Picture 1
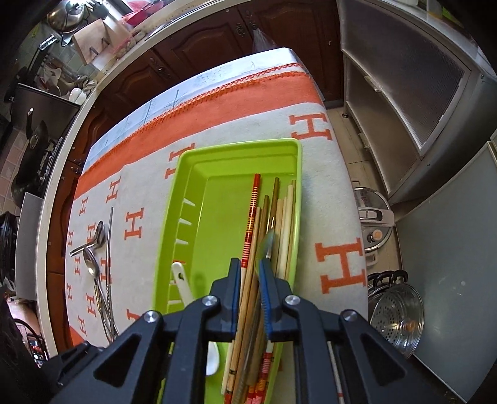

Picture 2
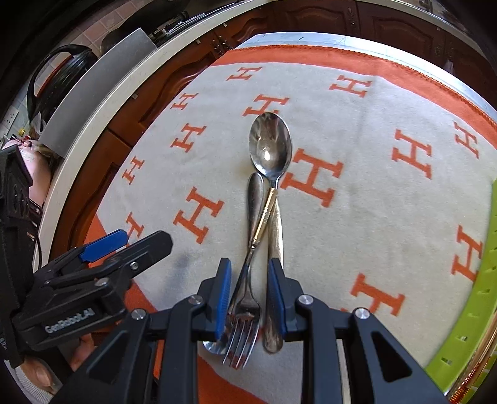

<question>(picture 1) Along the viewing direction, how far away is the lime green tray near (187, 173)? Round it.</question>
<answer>7 in</answer>
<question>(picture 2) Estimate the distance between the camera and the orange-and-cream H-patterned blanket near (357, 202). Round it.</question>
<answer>5 in</answer>
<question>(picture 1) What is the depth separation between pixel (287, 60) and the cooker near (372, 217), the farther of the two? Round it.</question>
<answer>13 in</answer>
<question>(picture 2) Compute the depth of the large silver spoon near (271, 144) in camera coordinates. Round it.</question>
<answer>6 in</answer>
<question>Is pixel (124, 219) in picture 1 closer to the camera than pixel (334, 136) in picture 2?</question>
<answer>No</answer>
